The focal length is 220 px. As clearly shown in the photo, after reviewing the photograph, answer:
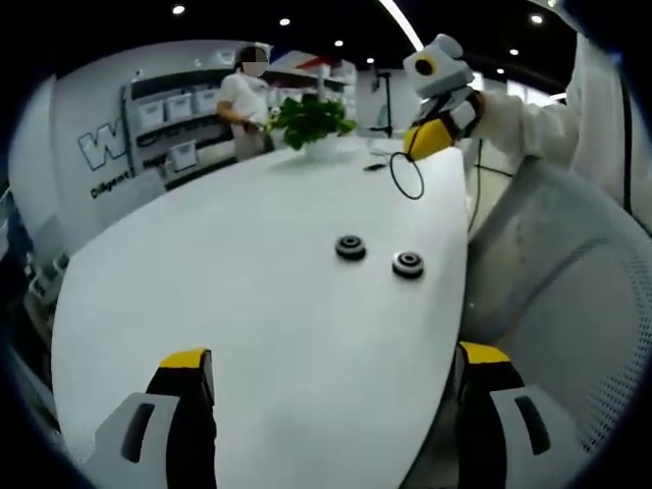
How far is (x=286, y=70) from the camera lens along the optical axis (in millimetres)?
2124

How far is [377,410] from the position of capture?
0.447ft

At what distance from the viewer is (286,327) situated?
8.40 inches

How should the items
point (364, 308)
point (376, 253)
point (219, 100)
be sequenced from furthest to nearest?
1. point (219, 100)
2. point (376, 253)
3. point (364, 308)

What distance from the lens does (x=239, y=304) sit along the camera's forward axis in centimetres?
24.1

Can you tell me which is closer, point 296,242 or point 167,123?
point 296,242

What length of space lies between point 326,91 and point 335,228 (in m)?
3.863

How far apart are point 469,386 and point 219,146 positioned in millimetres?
2726

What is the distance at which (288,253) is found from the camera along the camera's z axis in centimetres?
32.6

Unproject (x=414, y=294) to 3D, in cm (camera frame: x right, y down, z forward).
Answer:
(9.9, 5.4, 24.0)

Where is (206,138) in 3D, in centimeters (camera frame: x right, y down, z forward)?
(-157.7, -141.3, 214.4)

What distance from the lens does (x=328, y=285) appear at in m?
0.263

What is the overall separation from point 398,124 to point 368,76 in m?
1.419

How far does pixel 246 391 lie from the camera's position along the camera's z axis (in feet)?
0.496

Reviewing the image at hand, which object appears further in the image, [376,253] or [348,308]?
[376,253]

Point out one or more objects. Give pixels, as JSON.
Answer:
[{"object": "rubber ring", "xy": [395, 174]}]

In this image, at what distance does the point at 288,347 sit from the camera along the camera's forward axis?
0.192 m

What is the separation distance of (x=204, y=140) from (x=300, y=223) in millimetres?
2666
